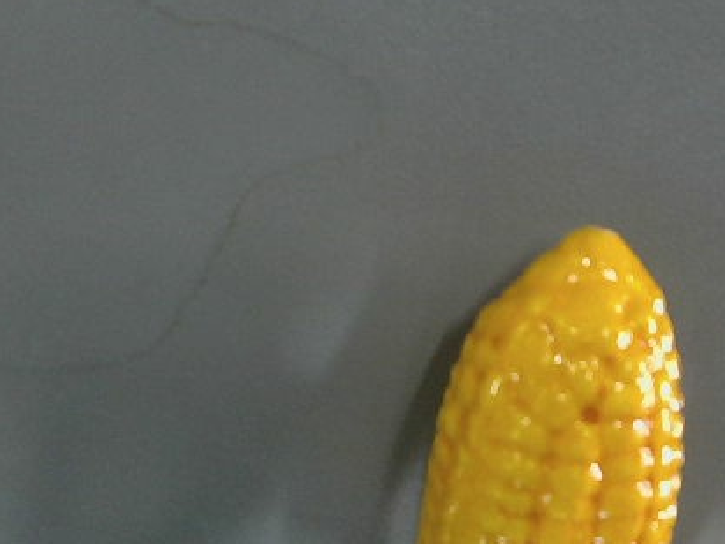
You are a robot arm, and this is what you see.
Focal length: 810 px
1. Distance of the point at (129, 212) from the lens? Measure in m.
Approximately 0.140 metres.
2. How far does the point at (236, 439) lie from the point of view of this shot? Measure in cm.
It's roughly 15.5 centimetres from the lens.
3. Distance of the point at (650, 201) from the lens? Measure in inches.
Close to 5.3 inches.
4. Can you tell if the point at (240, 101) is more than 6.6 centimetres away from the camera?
yes
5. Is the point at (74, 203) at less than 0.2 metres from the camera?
yes
